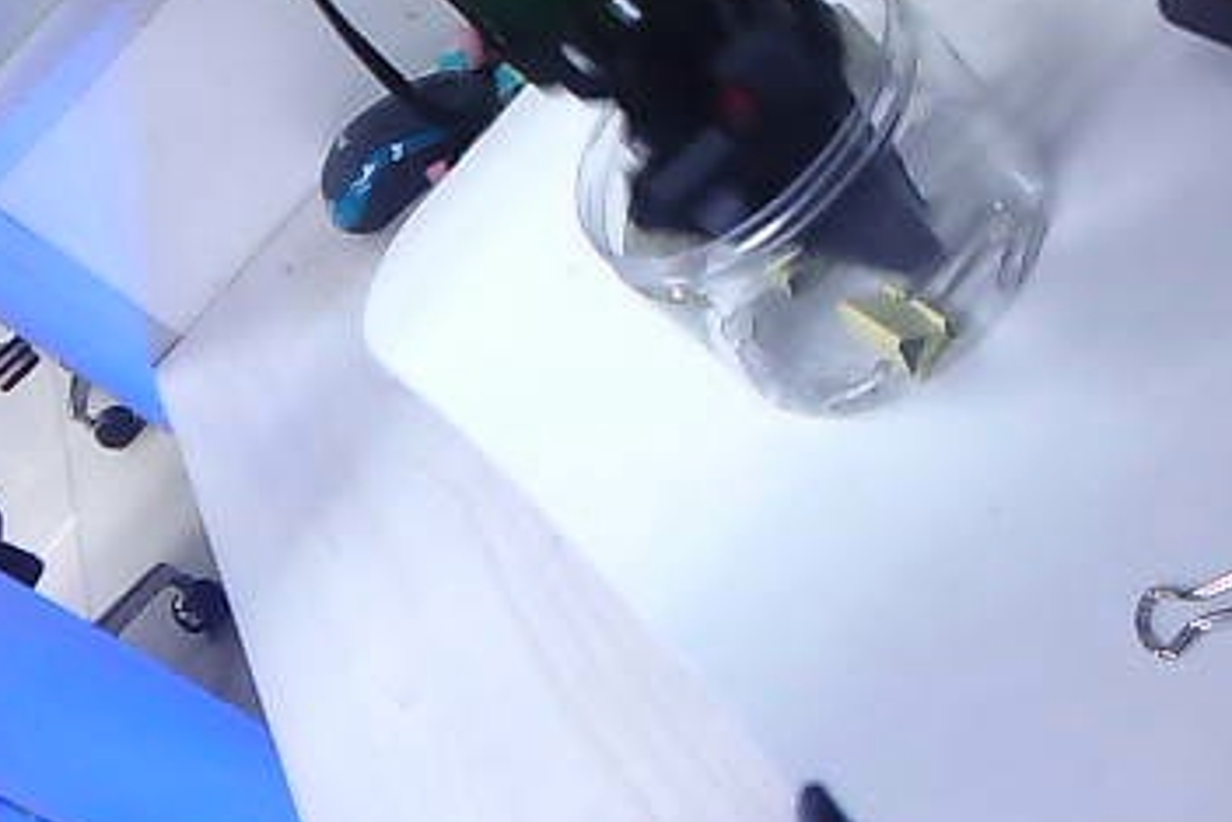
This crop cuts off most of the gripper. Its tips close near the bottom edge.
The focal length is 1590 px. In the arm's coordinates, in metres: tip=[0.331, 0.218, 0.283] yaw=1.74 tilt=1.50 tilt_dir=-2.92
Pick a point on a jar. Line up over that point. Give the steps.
Jar: pixel (831, 337)
Spot straight below the gripper: below the image
Gap right in the image ≈ -0.049 m
Gap up in the image ≈ 0.231 m
Image right, in the arm's axes = (cos(yaw), sin(yaw)) = (cos(1.74), sin(1.74)) = (-0.168, 0.986)
Image up, in the arm's axes = (-sin(yaw), cos(yaw)) = (-0.986, -0.168)
Move = gap right × image right + gap up × image up = -0.049 × (-0.168, 0.986) + 0.231 × (-0.986, -0.168) = (-0.220, -0.087) m
New position = tip + move = (0.331, 0.218) + (-0.220, -0.087) = (0.111, 0.131) m
Length of the move = √((-0.220)² + (-0.087)²) = 0.237 m
Lined up before the move (within 0.02 m)? 0.237 ≥ 0.02, so no
